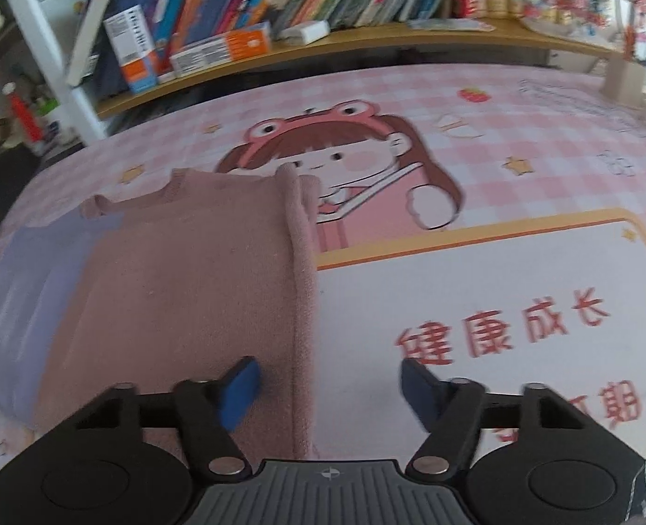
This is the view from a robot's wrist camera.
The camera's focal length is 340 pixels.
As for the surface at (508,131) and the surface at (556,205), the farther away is the surface at (508,131).
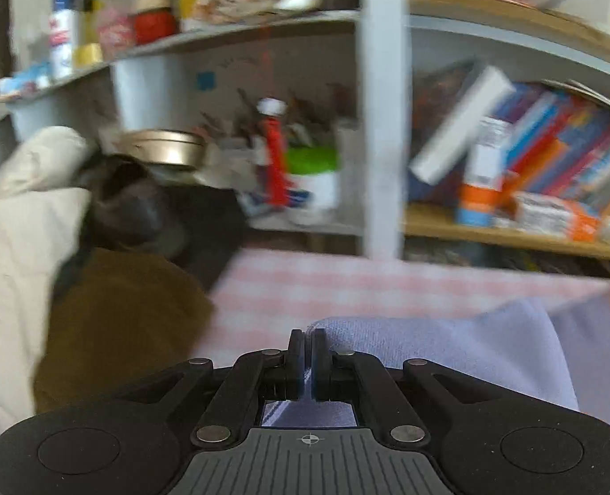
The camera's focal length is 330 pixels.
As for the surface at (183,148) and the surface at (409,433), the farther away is the surface at (183,148).
